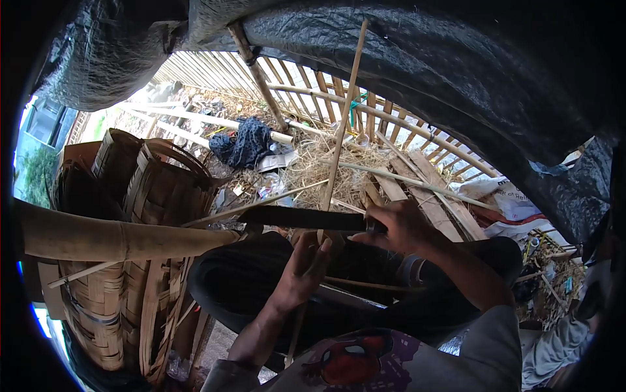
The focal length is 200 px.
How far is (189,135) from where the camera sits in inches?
59.34

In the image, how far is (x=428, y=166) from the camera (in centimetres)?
87.2

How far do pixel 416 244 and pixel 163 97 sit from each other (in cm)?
301.7

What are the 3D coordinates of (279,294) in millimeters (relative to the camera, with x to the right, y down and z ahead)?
(-60, 151, 264)

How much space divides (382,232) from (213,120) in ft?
5.786

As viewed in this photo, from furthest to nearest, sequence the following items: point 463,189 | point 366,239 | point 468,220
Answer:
1. point 463,189
2. point 468,220
3. point 366,239

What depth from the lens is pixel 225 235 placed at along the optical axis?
1.961 feet

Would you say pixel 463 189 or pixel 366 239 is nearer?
pixel 366 239

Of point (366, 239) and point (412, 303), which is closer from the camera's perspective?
point (366, 239)

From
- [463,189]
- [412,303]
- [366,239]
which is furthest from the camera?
[463,189]

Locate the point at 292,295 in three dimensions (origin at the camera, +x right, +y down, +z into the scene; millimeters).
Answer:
(-40, 148, 259)

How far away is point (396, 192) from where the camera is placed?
0.827m

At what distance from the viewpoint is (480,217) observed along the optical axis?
0.859 m

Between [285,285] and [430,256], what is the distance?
23.1 centimetres

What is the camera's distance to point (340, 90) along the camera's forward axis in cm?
85.4

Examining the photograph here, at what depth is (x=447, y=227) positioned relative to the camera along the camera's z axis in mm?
728

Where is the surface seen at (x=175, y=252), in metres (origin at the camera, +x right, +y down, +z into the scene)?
(-0.355, 0.147, 0.380)

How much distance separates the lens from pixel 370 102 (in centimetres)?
84.0

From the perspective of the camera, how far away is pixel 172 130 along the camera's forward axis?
1521mm

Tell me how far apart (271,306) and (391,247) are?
20.9 cm

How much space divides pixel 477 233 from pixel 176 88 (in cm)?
311.7

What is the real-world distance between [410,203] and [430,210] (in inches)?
22.82
